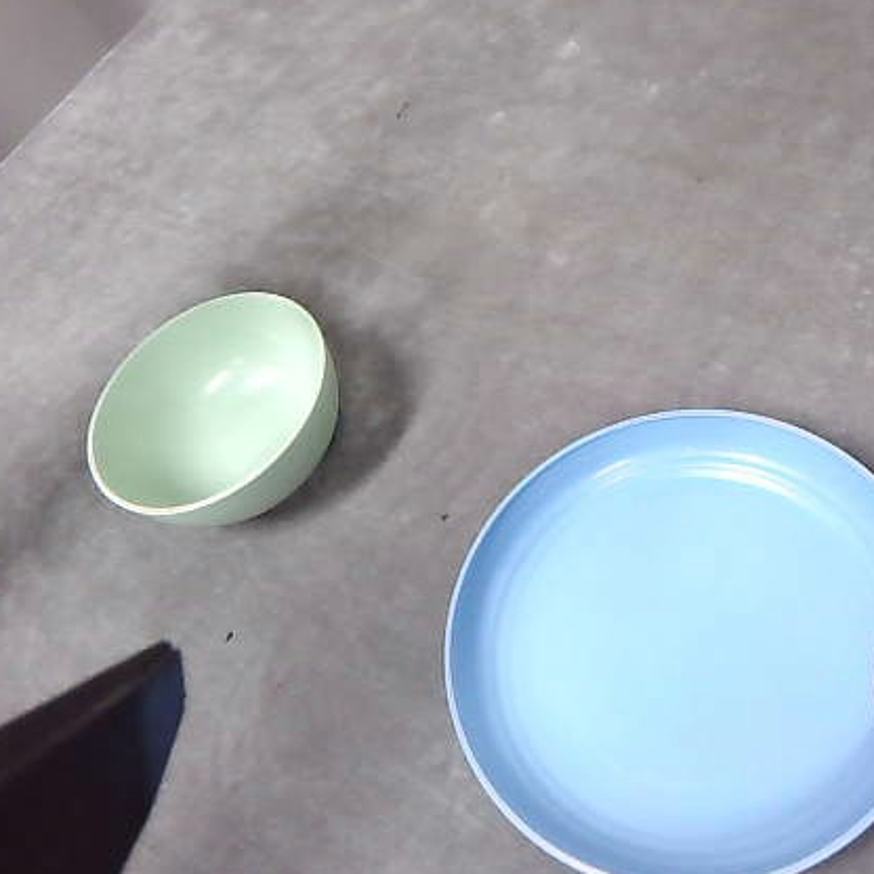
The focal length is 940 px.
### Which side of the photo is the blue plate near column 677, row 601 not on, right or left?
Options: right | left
left

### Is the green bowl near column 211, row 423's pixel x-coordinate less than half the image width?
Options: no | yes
yes

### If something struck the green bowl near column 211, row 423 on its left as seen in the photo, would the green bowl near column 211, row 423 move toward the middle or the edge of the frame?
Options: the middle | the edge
the middle

